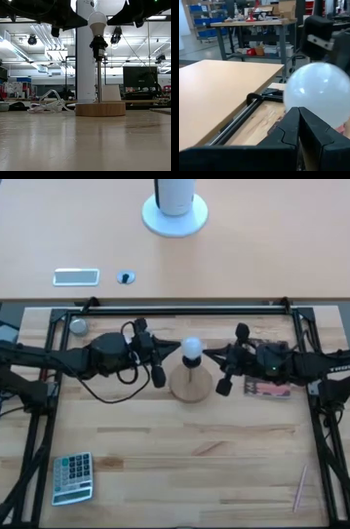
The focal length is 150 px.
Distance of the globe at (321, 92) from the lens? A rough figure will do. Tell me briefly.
0.1 meters from the camera.
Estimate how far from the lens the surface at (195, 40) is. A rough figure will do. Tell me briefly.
The camera is 5.6 meters from the surface at (195, 40).
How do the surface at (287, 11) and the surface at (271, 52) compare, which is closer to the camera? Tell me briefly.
The surface at (287, 11).
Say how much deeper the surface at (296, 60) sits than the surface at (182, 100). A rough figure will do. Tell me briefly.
The surface at (296, 60) sits 2.6 meters further back.
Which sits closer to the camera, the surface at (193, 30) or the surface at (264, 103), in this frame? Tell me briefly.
The surface at (264, 103) is closer.
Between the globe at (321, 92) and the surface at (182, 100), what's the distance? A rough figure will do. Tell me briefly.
Just about 0.8 meters.
